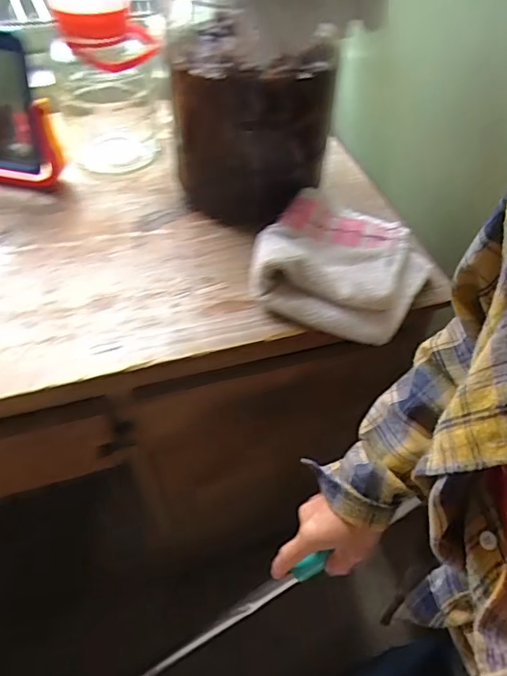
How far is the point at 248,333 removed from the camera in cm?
53.6

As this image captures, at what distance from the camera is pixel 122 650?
1.273m

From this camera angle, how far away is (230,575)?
1.347m

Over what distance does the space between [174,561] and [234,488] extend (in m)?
0.614

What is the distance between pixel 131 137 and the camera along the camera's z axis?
75.0 centimetres

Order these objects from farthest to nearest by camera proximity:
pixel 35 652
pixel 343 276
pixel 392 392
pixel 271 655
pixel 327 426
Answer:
pixel 35 652
pixel 271 655
pixel 327 426
pixel 343 276
pixel 392 392

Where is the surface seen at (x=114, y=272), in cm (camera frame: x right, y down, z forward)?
(-17.0, -8.2, 59.5)

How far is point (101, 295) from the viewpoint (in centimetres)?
56.7

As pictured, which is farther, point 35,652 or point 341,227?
point 35,652

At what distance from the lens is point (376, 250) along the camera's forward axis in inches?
22.76

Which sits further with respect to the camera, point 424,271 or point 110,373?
point 424,271

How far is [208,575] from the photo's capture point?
4.366ft

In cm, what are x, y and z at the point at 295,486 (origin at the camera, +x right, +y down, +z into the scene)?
(7.3, 25.3, 85.8)

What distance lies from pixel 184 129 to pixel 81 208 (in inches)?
7.54

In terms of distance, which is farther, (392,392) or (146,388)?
(146,388)

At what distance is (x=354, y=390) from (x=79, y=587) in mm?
976

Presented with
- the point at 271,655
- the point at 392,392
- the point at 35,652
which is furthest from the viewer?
the point at 35,652

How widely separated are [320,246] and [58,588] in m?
1.133

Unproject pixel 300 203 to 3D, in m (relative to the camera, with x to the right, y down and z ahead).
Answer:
(0.061, -0.177, 0.625)

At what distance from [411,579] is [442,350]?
0.962 feet

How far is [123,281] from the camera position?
1.908 ft

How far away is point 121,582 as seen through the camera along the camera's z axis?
1294mm

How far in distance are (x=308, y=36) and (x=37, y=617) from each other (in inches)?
53.50
